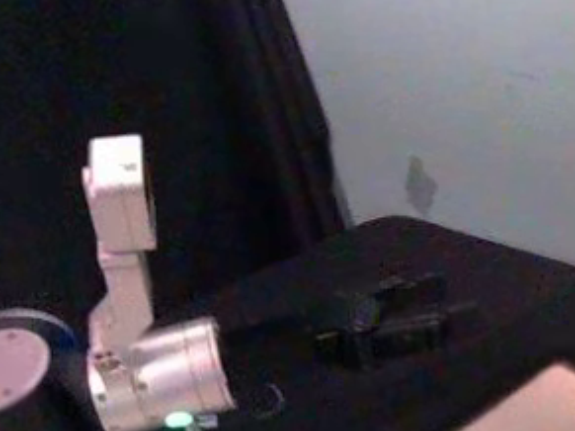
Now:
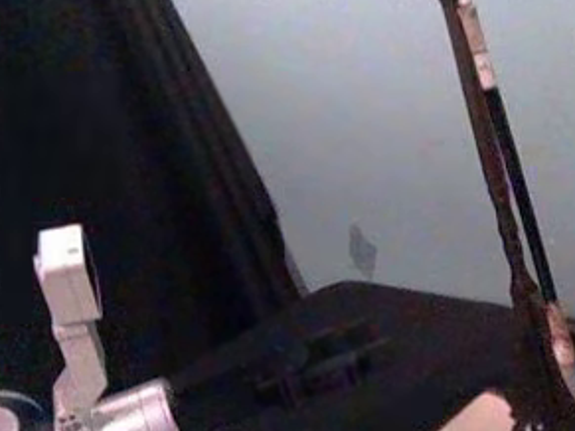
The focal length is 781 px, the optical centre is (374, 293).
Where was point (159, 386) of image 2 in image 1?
[207, 327]
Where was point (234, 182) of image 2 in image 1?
[290, 99]
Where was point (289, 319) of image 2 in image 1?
[334, 253]
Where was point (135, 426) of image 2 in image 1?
[178, 369]
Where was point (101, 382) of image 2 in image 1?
[146, 318]
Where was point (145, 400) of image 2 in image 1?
[191, 341]
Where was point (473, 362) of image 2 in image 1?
[549, 331]
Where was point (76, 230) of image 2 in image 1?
[134, 143]
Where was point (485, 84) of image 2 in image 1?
out of view
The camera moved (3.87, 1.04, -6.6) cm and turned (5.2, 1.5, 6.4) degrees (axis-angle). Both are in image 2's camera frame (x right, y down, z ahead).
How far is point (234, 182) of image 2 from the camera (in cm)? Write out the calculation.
In image 1: (290, 99)
Lens distortion: small
With the camera's turn undone = (290, 99) rotated by (-5.2, -1.5, -6.4) degrees = (254, 184)
Disparity in x = 254 - 234 = 20 px
Pixels from centre = 254 - 374 = -120 px
Depth = (focal length * move right - pixels from centre * move ahead) / disparity = (781 * 3.87 - (-120) * (-6.6)) / 20 = (3022.47 - 792) / 20 = 2230.47 / 20 = 111.5 cm
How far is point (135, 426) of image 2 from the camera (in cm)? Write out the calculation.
In image 1: (178, 369)
Lens distortion: small
With the camera's turn undone = (178, 369) rotated by (-5.2, -1.5, -6.4) degrees = (167, 465)
Disparity in y = 465 - 426 = 39 px
Pixels from centre = 465 - 293 = 172 px
Depth = (focal length * move down - pixels from centre * move ahead) / disparity = (781 * 1.04 - 172 * (-6.6)) / 39 = (812.24 - (-1135.2)) / 39 = 1947.44 / 39 = 49.9 cm
